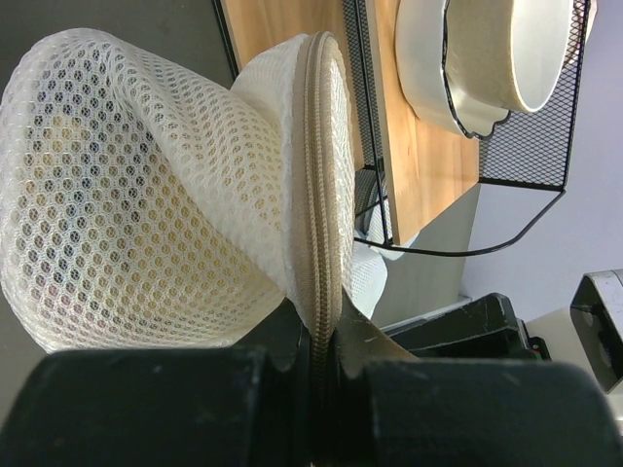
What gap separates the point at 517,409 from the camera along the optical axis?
0.03m

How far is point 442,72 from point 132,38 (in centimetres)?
23.5

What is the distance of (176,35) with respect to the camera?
0.32 metres

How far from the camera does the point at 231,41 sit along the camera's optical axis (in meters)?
0.34

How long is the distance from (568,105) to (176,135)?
0.33m

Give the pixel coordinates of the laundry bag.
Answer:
(146, 185)

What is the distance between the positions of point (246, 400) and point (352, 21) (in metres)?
0.46

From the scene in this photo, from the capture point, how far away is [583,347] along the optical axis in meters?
0.17

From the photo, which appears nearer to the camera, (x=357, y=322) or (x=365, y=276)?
(x=357, y=322)

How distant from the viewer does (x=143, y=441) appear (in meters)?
0.03

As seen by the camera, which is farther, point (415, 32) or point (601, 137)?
point (601, 137)

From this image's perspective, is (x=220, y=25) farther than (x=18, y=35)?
Yes

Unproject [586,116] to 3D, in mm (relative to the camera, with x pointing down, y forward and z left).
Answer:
(-234, 744, -535)

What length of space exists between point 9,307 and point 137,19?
23.7 centimetres

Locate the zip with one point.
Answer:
[319,175]

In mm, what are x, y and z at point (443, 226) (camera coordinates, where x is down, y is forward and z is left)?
(-16, 740, -247)

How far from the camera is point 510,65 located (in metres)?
0.22

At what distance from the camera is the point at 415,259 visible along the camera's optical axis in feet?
2.25

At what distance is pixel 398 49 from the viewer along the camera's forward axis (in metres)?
0.25
